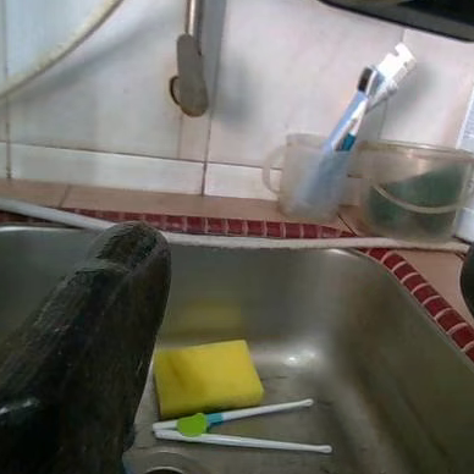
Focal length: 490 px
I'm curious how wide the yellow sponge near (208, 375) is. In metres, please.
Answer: 0.064 metres.
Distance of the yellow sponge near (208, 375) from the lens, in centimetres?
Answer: 45.8 centimetres.
